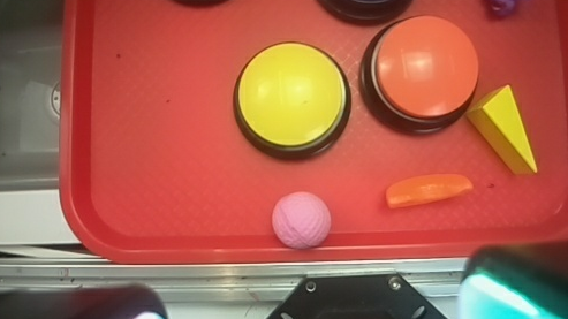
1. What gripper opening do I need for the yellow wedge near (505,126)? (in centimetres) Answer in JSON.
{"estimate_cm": 2.9}
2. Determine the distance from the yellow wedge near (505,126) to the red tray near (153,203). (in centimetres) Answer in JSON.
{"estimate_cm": 26.3}
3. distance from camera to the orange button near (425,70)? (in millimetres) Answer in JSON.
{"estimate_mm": 258}
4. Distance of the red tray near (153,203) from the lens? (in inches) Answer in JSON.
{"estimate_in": 11.2}
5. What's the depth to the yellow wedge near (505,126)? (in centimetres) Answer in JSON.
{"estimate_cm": 26.3}
